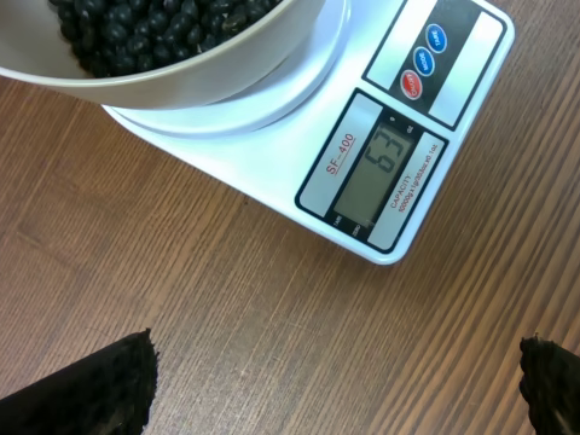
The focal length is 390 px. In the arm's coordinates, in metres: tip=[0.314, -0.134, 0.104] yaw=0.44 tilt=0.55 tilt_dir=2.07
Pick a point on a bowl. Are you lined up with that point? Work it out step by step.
Bowl: pixel (15, 46)
Going straight down, the gripper lands at: (352, 301)
Gap right in the image ≈ -0.128 m
Gap up in the image ≈ 0.102 m
Image right, in the arm's axes = (cos(yaw), sin(yaw)) = (cos(0.44), sin(0.44)) = (0.905, 0.426)
Image up, in the arm's axes = (-sin(yaw), cos(yaw)) = (-0.426, 0.905)
Move = gap right · image right + gap up · image up = -0.128 · (0.905, 0.426) + 0.102 · (-0.426, 0.905) = (-0.159, 0.038) m
Target = tip + move = (0.314, -0.134) + (-0.159, 0.038) = (0.155, -0.096) m
Distance to move = √((-0.159)² + 0.038²) = 0.163 m
Lined up (within 0.02 m)? 0.163 ≥ 0.02, so no
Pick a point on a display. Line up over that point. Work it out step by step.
Display: pixel (380, 163)
Going straight down, the gripper lands at: (352, 301)
Gap right in the image ≈ 0.014 m
Gap up in the image ≈ 0.071 m
Image right, in the arm's axes = (cos(yaw), sin(yaw)) = (cos(0.44), sin(0.44)) = (0.905, 0.426)
Image up, in the arm's axes = (-sin(yaw), cos(yaw)) = (-0.426, 0.905)
Move = gap right · image right + gap up · image up = 0.014 · (0.905, 0.426) + 0.071 · (-0.426, 0.905) = (-0.018, 0.070) m
Target = tip + move = (0.314, -0.134) + (-0.018, 0.070) = (0.296, -0.064) m
Distance to move = √((-0.018)² + 0.070²) = 0.072 m
Lined up before moving (within 0.02 m)? 0.072 ≥ 0.02, so no
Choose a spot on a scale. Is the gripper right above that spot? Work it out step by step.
Scale: pixel (335, 140)
Going straight down, the gripper lands at: (352, 301)
Gap right in the image ≈ -0.009 m
Gap up in the image ≈ 0.082 m
Image right, in the arm's axes = (cos(yaw), sin(yaw)) = (cos(0.44), sin(0.44)) = (0.905, 0.426)
Image up, in the arm's axes = (-sin(yaw), cos(yaw)) = (-0.426, 0.905)
Move = gap right · image right + gap up · image up = -0.009 · (0.905, 0.426) + 0.082 · (-0.426, 0.905) = (-0.043, 0.070) m
Target = tip + move = (0.314, -0.134) + (-0.043, 0.070) = (0.271, -0.064) m
Distance to move = √((-0.043)² + 0.070²) = 0.082 m
Lined up (within 0.02 m)? 0.082 ≥ 0.02, so no
